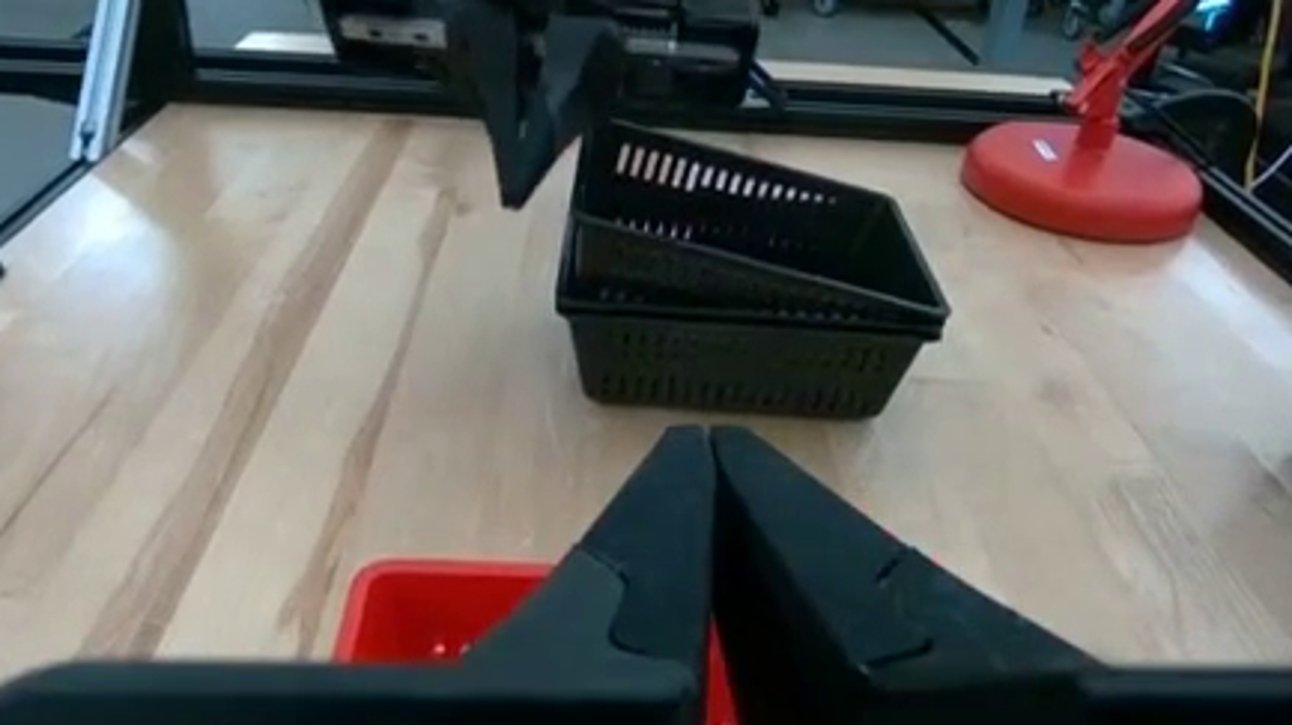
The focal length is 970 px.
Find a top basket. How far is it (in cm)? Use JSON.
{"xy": [654, 249], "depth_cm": 37.6}
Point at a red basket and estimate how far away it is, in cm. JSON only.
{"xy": [422, 604], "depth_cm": 24.0}
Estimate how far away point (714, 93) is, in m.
0.440
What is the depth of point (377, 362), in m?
0.432
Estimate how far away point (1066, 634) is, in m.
0.324
